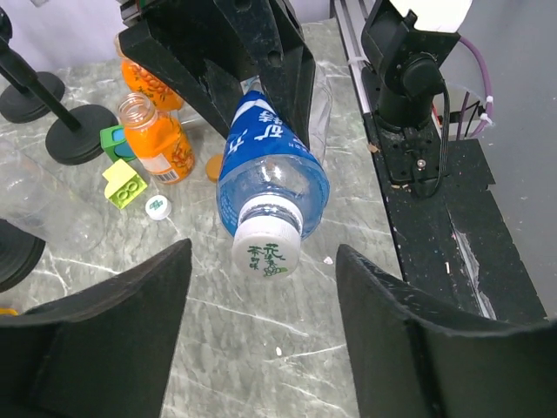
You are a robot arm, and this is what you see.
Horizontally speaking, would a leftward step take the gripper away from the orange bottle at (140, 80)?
No.
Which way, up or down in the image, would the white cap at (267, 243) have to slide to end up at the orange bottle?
up
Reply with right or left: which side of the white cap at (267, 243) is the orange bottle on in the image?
left
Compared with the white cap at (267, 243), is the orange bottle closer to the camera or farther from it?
farther
